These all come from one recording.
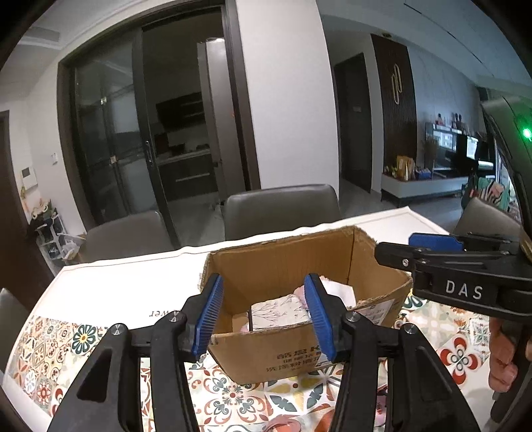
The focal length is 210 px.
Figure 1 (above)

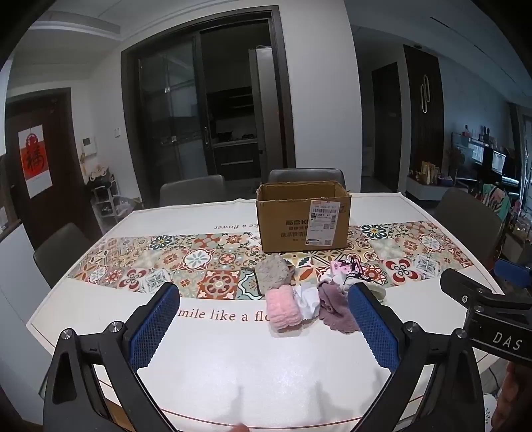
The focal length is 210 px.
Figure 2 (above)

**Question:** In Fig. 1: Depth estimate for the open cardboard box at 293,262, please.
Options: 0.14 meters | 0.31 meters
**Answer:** 0.31 meters

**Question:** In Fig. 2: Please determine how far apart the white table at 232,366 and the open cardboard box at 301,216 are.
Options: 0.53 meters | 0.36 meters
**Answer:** 0.36 meters

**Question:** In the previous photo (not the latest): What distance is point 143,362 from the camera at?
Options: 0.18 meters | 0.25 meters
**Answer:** 0.25 meters

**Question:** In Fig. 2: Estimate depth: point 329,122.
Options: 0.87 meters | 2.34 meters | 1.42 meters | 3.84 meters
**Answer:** 1.42 meters

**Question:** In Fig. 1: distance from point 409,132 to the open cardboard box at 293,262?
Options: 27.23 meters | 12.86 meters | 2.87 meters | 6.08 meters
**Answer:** 2.87 meters

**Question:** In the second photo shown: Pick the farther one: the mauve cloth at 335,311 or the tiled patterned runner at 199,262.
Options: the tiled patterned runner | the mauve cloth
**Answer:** the tiled patterned runner

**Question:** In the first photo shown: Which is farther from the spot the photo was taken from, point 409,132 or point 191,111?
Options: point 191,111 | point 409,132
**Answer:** point 191,111

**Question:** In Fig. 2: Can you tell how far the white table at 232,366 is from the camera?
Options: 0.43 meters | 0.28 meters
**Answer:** 0.28 meters

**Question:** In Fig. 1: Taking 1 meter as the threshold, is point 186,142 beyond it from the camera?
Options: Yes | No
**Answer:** Yes

